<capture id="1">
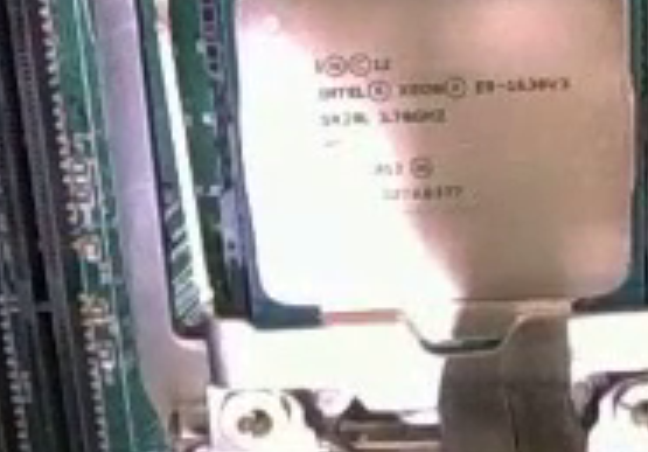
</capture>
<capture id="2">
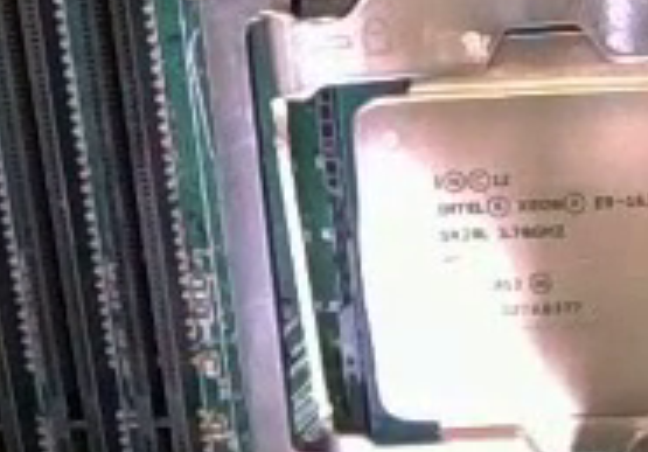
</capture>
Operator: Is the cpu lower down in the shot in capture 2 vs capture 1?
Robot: Yes.
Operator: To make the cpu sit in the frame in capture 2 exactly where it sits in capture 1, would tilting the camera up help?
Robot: No.
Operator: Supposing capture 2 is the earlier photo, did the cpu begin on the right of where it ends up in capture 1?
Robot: Yes.
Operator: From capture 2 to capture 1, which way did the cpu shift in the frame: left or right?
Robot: Left.
